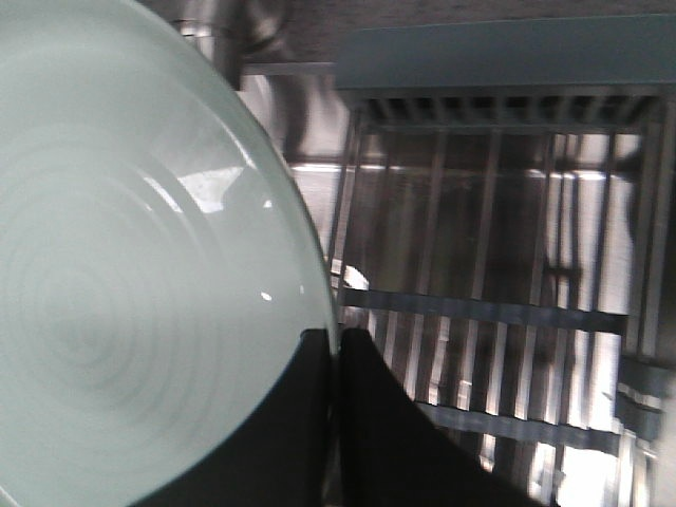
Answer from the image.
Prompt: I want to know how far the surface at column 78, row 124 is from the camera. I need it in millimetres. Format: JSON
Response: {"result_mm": 144}

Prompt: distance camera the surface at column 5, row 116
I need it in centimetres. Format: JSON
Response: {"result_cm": 15.0}

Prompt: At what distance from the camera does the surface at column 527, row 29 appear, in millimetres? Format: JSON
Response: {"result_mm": 283}

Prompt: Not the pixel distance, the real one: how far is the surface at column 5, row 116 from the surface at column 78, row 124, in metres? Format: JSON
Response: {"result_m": 0.025}

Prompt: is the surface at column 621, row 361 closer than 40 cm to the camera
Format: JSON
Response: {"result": true}

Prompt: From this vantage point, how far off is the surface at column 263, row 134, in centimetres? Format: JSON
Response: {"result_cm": 12.1}

